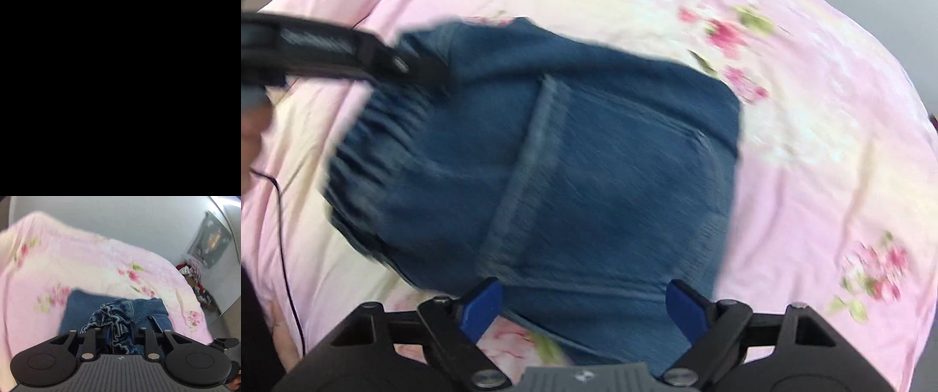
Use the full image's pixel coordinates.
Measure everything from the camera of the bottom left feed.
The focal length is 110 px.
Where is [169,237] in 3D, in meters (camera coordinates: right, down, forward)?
(0.830, -1.009, 1.612)

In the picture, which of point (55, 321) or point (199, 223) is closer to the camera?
point (55, 321)

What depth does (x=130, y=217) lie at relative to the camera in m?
1.424

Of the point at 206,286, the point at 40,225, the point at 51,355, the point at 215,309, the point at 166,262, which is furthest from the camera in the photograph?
the point at 206,286

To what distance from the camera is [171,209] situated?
1241mm

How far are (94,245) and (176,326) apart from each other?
58.6 cm

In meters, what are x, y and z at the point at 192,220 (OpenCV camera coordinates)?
(1.219, -1.292, 1.312)

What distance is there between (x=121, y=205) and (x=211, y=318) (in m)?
2.756

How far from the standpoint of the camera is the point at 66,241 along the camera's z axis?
524 mm

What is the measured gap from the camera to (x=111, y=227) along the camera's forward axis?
1.544 meters

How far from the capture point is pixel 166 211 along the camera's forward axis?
50.54 inches

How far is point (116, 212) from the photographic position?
1367 millimetres

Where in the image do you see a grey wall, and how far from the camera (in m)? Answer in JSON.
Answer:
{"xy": [135, 215], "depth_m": 1.397}

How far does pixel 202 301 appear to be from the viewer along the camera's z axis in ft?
5.858

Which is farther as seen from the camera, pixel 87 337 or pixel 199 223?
pixel 199 223

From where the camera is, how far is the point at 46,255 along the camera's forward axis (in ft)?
1.366

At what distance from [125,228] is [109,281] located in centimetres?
151.8

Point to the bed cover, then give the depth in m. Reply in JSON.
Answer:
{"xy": [75, 264], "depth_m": 0.439}

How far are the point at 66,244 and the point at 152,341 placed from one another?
0.620m
